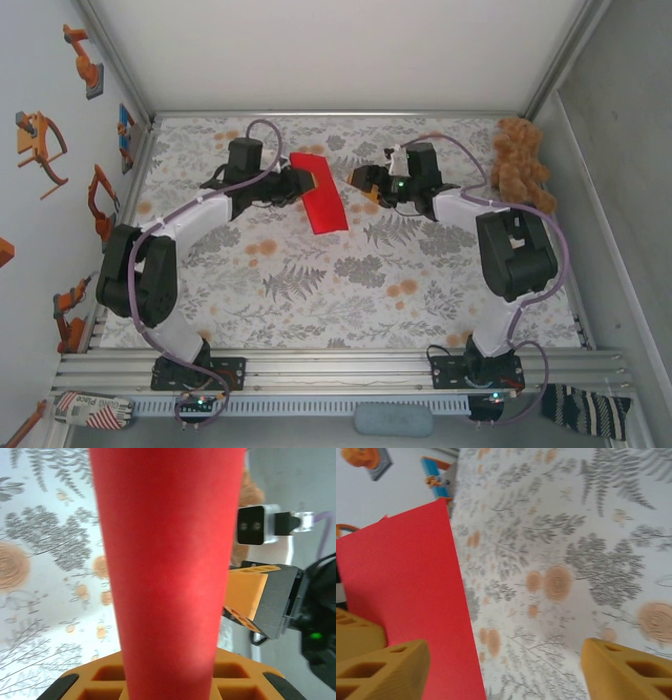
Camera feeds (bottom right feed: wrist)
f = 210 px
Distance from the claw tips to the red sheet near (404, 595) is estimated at 84 millimetres.
